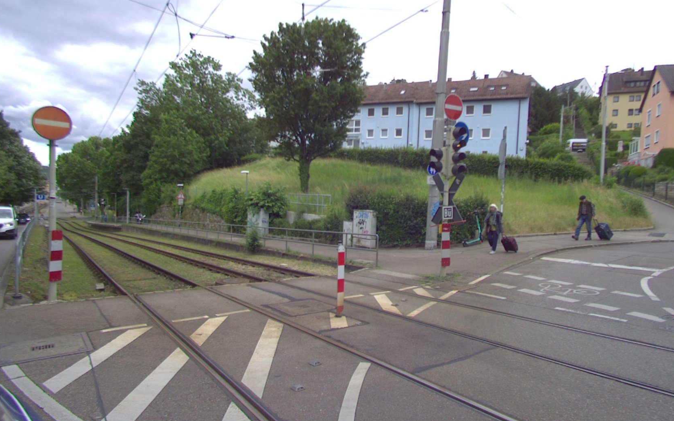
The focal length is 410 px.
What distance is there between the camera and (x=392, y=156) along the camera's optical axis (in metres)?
42.0

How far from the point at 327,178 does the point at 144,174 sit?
83.1ft

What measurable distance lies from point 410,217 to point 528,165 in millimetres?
23318

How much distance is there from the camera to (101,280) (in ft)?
36.6

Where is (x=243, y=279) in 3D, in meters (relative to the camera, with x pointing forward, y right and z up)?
(11.02, -2.52, -1.82)

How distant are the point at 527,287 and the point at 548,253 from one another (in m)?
5.51

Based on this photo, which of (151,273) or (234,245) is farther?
(234,245)

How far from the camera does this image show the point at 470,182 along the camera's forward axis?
3307cm

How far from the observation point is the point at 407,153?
39.4m

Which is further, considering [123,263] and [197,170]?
[197,170]

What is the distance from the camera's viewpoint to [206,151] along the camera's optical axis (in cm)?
5653

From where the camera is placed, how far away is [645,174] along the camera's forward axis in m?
36.9

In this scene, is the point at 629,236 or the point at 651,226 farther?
the point at 651,226

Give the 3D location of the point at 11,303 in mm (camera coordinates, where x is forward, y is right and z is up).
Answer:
(7684, -6033, -1689)

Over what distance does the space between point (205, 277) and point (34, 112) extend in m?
5.61

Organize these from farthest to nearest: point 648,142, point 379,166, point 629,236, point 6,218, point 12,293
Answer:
1. point 648,142
2. point 379,166
3. point 6,218
4. point 629,236
5. point 12,293

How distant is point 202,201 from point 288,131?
9426 millimetres

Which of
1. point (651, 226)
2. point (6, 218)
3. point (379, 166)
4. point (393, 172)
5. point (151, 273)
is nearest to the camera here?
point (151, 273)

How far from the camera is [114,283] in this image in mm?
9830

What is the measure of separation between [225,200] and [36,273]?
19.2 m

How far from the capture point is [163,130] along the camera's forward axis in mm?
50534

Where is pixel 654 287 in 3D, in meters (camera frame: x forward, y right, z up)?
(7.70, 6.15, -1.45)

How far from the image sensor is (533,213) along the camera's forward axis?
19.1 meters
